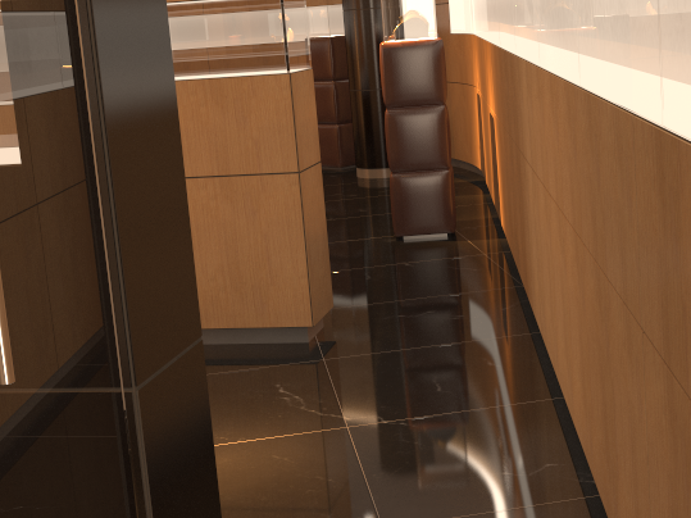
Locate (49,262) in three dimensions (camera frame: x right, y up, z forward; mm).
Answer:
(-550, -4, 2167)

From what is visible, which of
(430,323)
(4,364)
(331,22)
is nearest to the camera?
(4,364)

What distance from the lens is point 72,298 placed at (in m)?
2.29

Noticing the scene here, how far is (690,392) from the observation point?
2188 mm

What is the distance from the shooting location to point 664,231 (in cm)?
231

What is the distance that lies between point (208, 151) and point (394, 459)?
7.34ft

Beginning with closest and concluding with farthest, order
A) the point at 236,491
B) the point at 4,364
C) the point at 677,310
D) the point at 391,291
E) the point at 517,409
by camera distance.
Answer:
1. the point at 4,364
2. the point at 677,310
3. the point at 236,491
4. the point at 517,409
5. the point at 391,291

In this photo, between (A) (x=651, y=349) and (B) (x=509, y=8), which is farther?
(B) (x=509, y=8)

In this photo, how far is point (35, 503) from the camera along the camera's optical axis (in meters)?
2.03

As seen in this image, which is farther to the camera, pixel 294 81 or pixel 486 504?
pixel 294 81

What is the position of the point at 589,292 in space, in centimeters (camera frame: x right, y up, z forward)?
(78, -11, 361)

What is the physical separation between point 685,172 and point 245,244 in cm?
418

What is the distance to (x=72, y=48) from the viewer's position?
7.78 ft

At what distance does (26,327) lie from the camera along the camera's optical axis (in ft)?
6.67

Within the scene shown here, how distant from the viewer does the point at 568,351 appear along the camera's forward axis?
4.37m

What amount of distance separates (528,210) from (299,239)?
1211 millimetres

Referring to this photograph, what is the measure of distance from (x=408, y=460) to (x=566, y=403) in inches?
33.6

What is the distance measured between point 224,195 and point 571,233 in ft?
8.34

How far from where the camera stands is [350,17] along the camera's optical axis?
11703mm

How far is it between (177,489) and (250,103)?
338 centimetres

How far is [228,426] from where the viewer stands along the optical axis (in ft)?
16.5

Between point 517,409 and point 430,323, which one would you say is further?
point 430,323

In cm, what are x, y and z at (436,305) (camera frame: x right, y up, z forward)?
(54, -27, 669)
